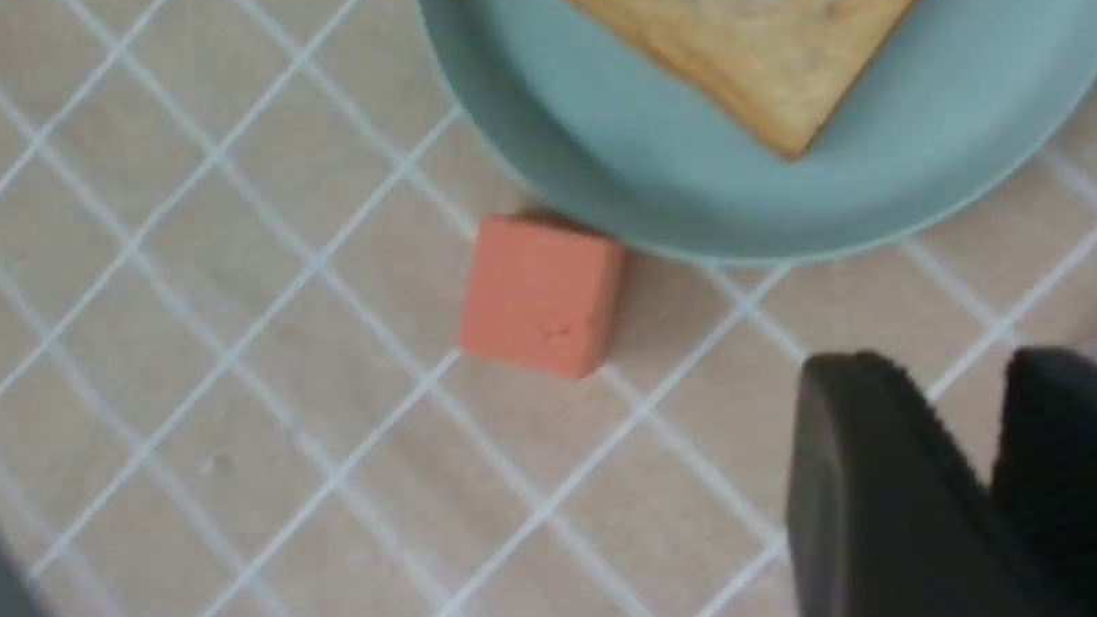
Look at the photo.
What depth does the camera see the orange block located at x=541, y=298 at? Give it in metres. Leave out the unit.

0.322

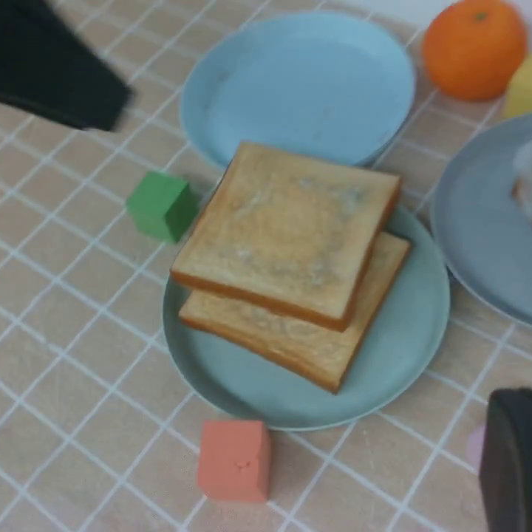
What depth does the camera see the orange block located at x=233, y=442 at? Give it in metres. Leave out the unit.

0.373

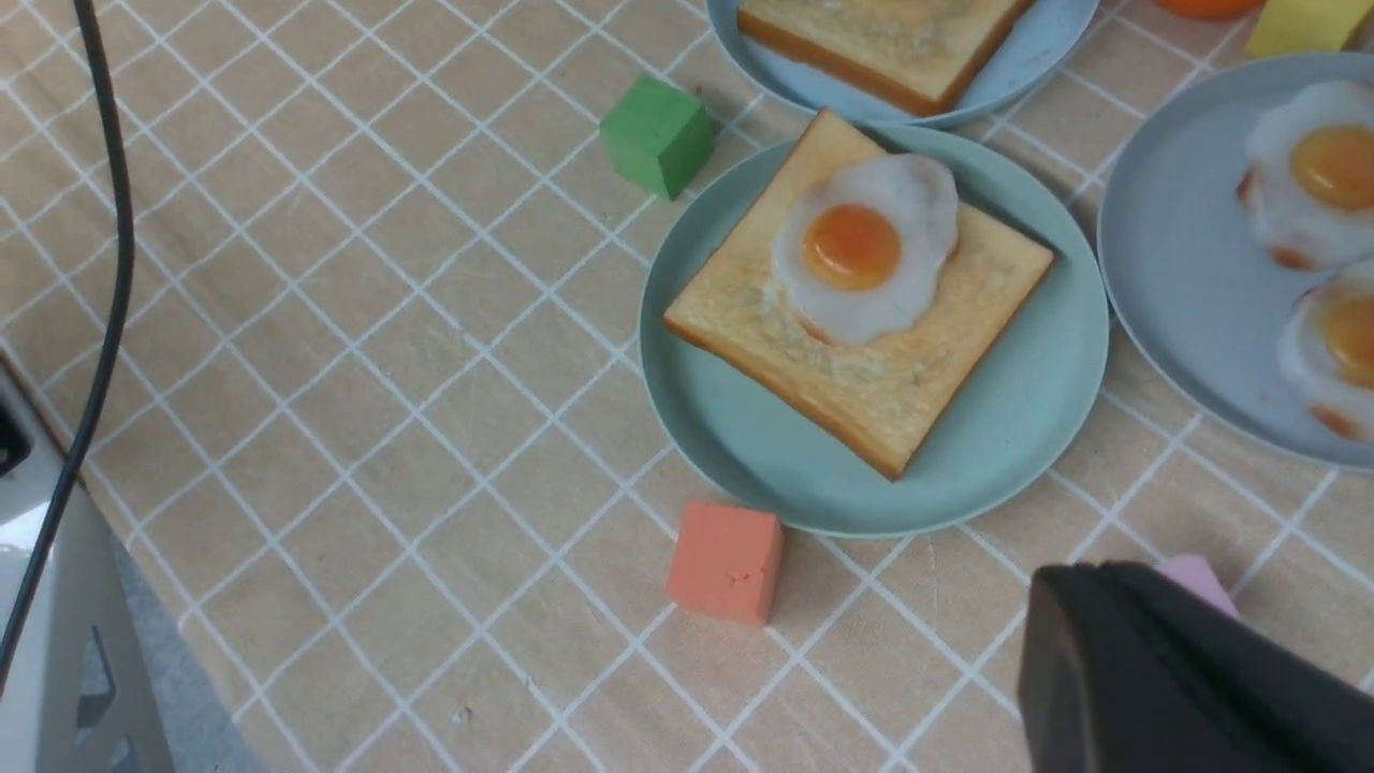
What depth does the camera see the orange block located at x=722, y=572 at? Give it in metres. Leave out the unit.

0.348

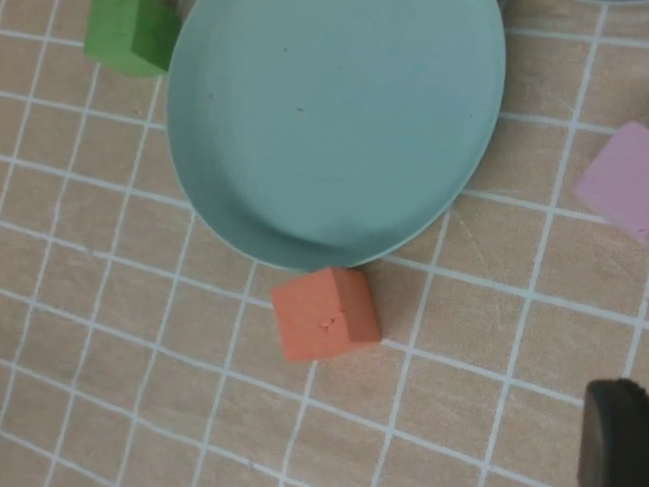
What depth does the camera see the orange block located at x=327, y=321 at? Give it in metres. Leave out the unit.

0.329

